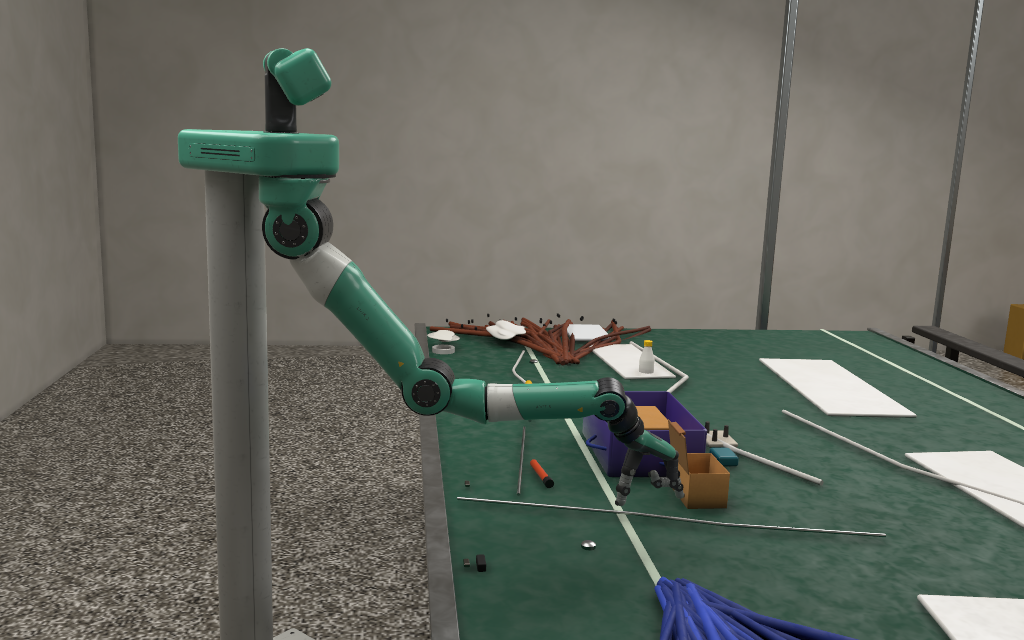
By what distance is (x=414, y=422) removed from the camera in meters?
5.057

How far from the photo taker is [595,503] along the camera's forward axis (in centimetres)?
219.6

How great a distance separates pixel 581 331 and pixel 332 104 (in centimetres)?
326.9

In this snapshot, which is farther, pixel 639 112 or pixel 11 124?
pixel 639 112

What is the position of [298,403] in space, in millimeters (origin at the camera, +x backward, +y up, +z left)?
(-5321, -490, 1253)

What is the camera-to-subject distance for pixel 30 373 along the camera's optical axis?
5208 millimetres

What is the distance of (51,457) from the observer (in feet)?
14.272

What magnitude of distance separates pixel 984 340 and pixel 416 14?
5147mm

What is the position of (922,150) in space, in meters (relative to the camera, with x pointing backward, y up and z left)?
(-6.948, 1.299, -3.145)

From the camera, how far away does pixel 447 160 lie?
21.489 feet

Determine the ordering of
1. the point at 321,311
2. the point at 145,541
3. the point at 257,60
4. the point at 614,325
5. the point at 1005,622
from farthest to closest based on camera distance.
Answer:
the point at 321,311 → the point at 257,60 → the point at 614,325 → the point at 145,541 → the point at 1005,622

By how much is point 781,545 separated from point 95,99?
227.39 inches

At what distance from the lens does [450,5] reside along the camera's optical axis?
6330mm

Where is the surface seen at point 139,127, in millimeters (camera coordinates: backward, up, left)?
(-6261, 1329, 2572)

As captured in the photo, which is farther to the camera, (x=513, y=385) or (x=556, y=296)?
(x=556, y=296)

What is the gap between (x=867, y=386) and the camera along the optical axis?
3.287 m

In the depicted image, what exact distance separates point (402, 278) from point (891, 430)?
4.389 meters

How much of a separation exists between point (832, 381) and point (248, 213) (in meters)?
2.298

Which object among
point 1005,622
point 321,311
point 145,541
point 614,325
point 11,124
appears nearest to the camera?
point 1005,622

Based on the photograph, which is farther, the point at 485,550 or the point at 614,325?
the point at 614,325

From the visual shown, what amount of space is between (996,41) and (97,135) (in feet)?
21.602

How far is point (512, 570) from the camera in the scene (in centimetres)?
184.8

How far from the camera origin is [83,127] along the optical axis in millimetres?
6026
